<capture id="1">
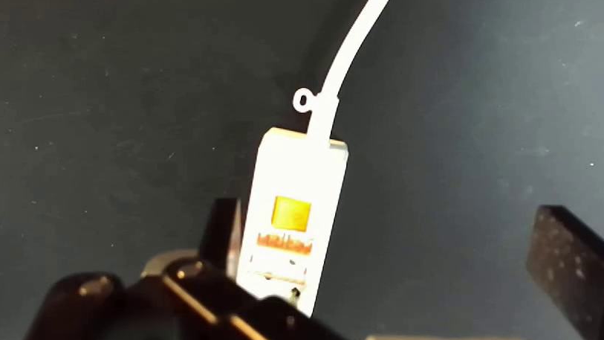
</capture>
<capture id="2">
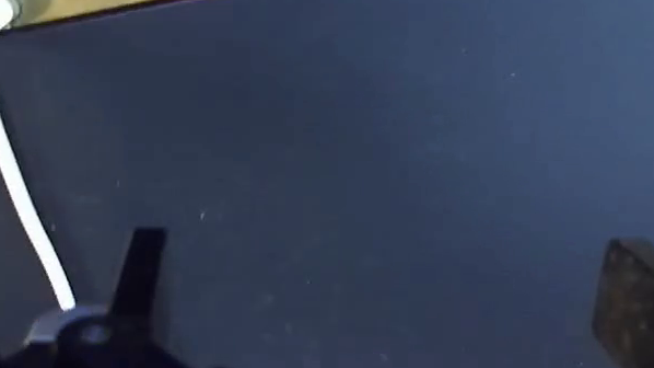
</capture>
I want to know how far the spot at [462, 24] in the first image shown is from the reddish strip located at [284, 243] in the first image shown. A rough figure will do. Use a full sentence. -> The reddish strip located at [284, 243] in the first image shown lies at a distance from the spot at [462, 24] in the first image shown of about 159 mm.
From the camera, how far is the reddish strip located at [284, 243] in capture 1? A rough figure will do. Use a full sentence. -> The distance from the camera to the reddish strip located at [284, 243] in capture 1 is 319 mm.
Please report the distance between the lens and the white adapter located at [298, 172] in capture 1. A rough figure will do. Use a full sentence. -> The white adapter located at [298, 172] in capture 1 has a depth from the camera of 313 mm.
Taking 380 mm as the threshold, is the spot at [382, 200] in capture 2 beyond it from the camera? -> Yep
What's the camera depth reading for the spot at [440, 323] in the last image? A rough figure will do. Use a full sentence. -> Measured from the camera, the spot at [440, 323] in the last image is 541 mm away.
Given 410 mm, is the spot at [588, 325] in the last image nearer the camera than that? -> Nope
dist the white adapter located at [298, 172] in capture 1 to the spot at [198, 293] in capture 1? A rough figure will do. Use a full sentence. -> The direct distance between the white adapter located at [298, 172] in capture 1 and the spot at [198, 293] in capture 1 works out to 207 mm.
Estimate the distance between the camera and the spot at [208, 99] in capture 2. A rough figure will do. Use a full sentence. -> The image puts the spot at [208, 99] in capture 2 at a depth of 474 mm.
